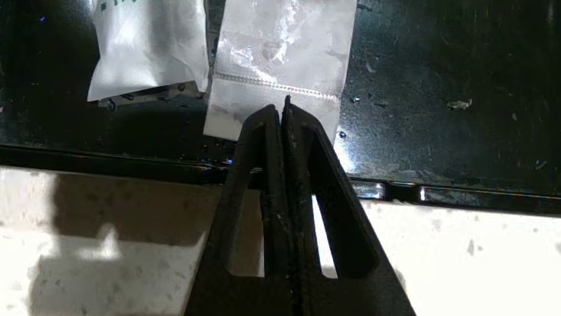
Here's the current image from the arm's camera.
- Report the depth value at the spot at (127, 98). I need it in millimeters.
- around 143 mm
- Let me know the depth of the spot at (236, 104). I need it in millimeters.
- around 152 mm
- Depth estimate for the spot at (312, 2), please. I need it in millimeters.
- around 154 mm
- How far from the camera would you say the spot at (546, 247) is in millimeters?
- around 166 mm
